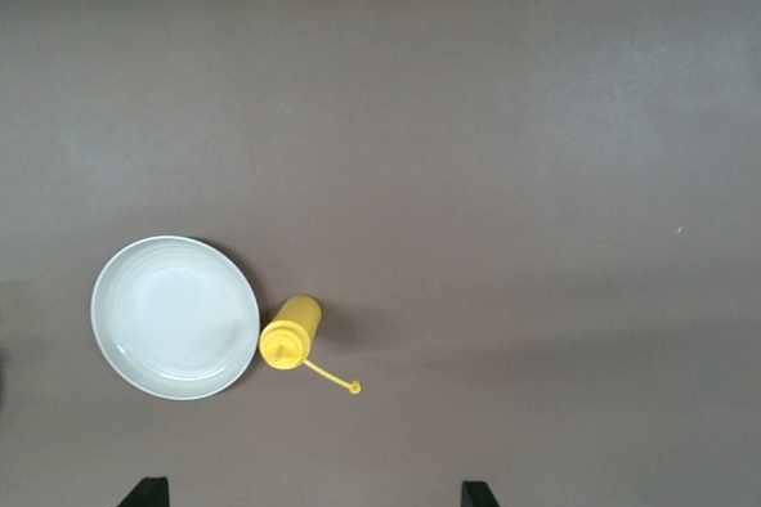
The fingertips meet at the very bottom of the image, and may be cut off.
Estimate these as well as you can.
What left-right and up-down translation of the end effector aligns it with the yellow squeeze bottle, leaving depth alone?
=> left: 4.4 cm, then up: 0.3 cm
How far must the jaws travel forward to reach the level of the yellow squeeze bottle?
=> 28.7 cm
